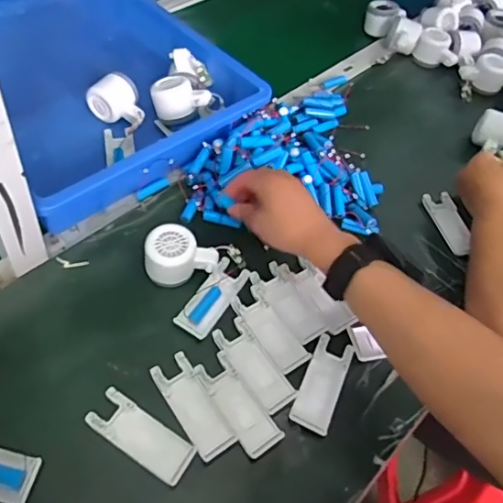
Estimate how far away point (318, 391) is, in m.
0.535
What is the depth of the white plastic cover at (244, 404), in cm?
51.8
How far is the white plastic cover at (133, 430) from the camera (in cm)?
48.6
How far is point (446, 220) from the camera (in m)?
0.701
